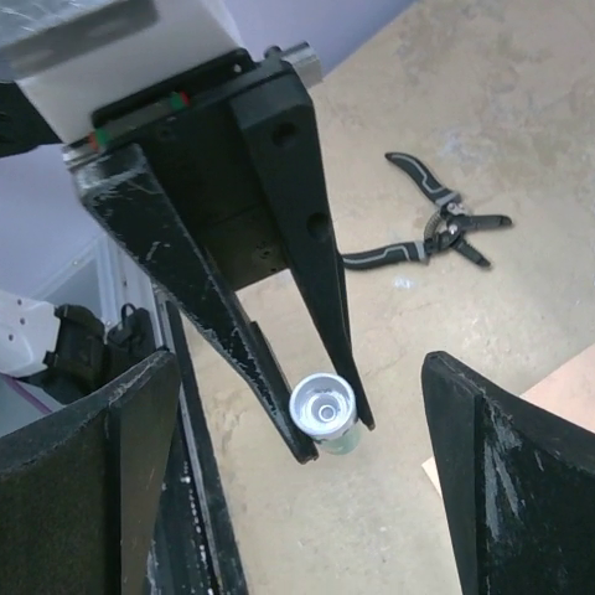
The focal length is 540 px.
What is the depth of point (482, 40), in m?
0.559
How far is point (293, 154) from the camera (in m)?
0.156
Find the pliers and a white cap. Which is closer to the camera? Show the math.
Pliers: pixel (451, 217), depth ≈ 48.8 cm
White cap: pixel (324, 412), depth ≈ 18.0 cm
Depths: 18.0 < 48.8
Closer: white cap
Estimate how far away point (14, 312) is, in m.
0.485
